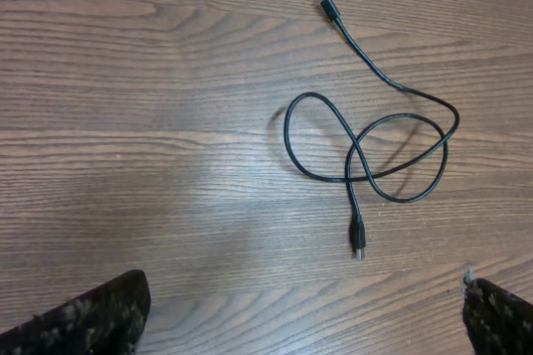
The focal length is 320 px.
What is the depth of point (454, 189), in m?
0.40
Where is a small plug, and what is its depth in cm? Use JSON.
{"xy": [357, 229], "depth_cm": 35.3}
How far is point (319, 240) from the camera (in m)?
0.35
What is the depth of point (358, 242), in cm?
35.2
